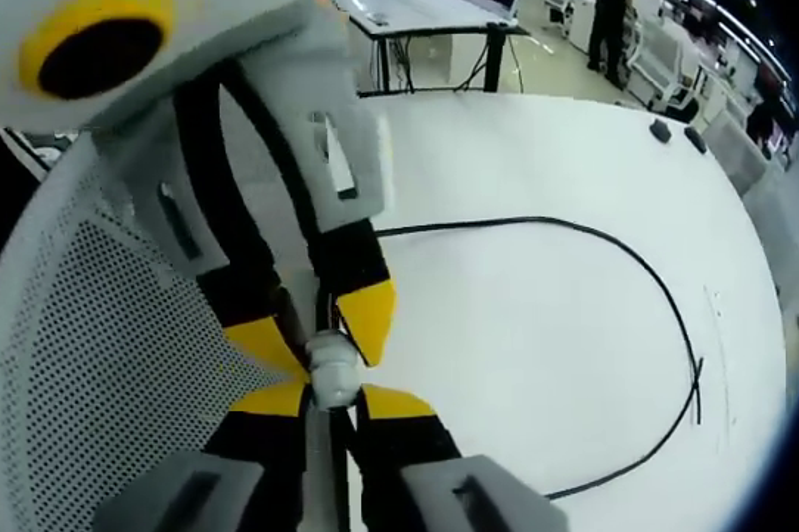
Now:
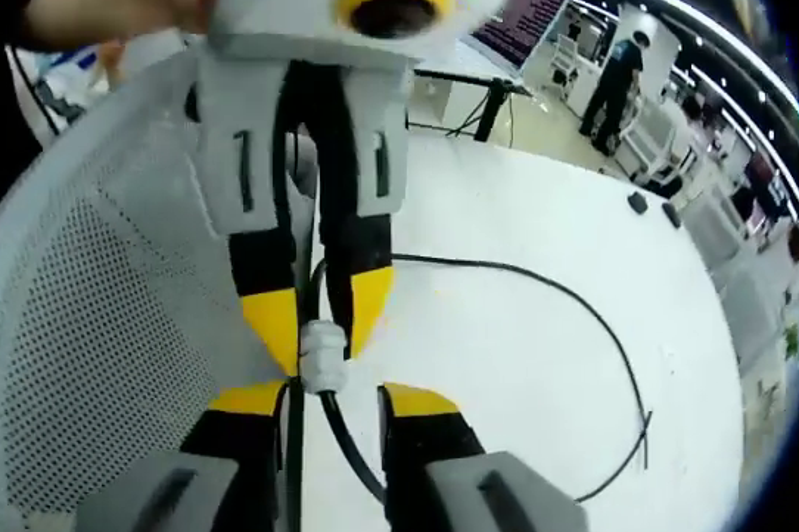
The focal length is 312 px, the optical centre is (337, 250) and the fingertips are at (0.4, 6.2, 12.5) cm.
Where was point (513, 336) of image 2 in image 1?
[554, 293]
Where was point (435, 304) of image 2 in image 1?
[466, 270]
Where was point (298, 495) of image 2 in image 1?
[345, 486]
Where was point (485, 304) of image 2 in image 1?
[521, 263]
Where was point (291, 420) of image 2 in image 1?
[325, 415]
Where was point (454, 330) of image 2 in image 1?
[491, 296]
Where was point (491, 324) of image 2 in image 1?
[529, 284]
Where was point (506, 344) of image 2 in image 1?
[547, 302]
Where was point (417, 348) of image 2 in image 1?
[453, 319]
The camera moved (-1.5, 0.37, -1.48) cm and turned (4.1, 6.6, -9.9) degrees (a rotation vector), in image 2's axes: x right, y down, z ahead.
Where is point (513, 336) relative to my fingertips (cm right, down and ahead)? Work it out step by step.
Same point in image 1: (554, 293)
Lens distortion: too large to triangulate
Depth by eye ≈ 29.6 cm
Right of the camera ≈ 19.4 cm
Down from the camera ≈ 9.6 cm
From the fingertips = (right, down, depth) − fingertips = (19.4, 9.6, 29.6) − (0.4, 6.2, 12.5) = (19.0, 3.4, 17.1) cm
If I closed now, would that point be between the fingertips? no
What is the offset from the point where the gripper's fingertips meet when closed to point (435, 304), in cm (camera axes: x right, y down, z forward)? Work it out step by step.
Same point in image 1: (466, 270)
Lens distortion: too large to triangulate
Depth by eye ≈ 31.8 cm
Right of the camera ≈ 10.4 cm
Down from the camera ≈ 5.8 cm
From the fingertips = (right, down, depth) − fingertips = (10.4, 5.8, 31.8) − (0.4, 6.2, 12.5) = (10.0, -0.4, 19.3) cm
If I closed now, would that point be between the fingertips? no
